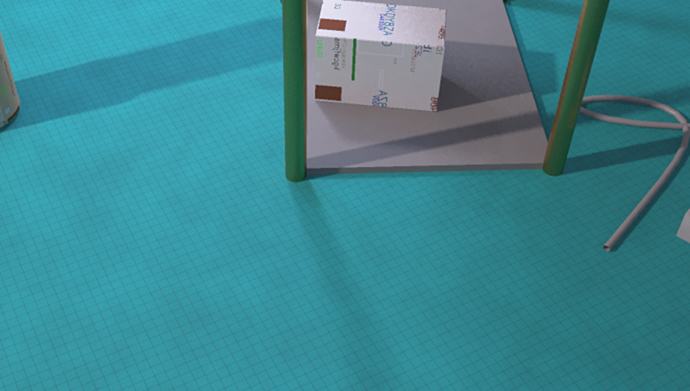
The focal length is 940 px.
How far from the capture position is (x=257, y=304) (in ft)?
2.62

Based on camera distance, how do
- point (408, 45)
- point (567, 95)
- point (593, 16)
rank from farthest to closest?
point (408, 45) → point (567, 95) → point (593, 16)

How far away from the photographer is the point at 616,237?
0.86 meters

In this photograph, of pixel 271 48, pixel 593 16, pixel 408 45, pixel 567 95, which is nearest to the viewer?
pixel 593 16

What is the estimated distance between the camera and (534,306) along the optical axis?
0.81 m

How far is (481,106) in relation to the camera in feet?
3.21

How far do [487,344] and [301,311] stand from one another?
15.8 centimetres

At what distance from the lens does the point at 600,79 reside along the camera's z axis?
1.03 metres

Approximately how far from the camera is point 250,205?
880 mm

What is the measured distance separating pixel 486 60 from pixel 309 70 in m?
0.20

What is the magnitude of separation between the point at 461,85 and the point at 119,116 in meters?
0.36

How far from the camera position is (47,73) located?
100.6 cm

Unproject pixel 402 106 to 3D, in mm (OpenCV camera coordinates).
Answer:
(59, -92, 969)

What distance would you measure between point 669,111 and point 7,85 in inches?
26.53

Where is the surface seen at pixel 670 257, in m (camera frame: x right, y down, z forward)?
(0.294, 0.056, 0.851)

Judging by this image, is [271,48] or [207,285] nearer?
[207,285]

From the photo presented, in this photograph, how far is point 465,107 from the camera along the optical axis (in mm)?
976

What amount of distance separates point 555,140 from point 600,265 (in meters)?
0.13

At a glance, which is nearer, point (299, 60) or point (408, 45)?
point (299, 60)

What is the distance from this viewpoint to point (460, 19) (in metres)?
1.08

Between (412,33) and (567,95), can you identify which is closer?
(567,95)

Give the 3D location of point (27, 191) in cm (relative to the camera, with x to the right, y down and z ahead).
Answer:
(-29.8, -0.3, 88.3)

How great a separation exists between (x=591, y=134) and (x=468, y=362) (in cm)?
32.0
